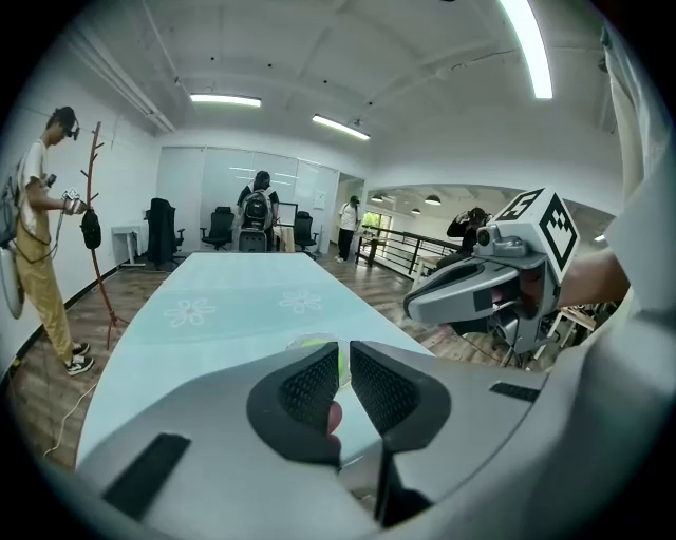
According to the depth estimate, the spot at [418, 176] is 3.2 metres from the camera.
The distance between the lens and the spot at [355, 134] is 2.7 metres.
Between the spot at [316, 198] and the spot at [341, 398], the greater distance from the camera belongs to the spot at [316, 198].
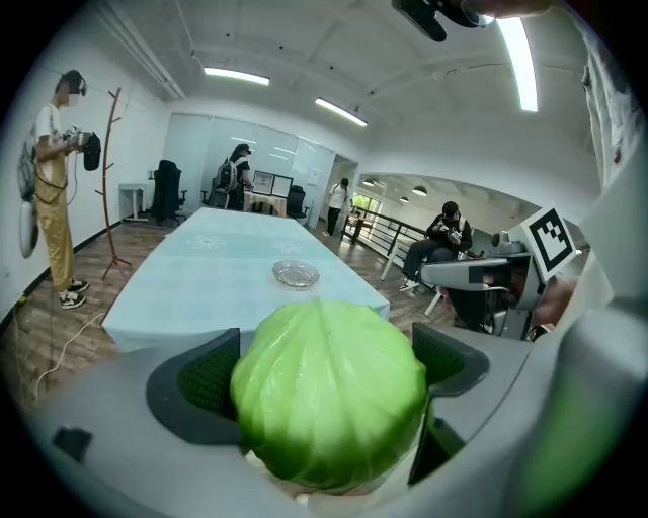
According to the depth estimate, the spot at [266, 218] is 1.2 metres from the camera.
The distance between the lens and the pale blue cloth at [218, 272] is 0.4 metres.
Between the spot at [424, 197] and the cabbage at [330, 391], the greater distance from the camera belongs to the spot at [424, 197].
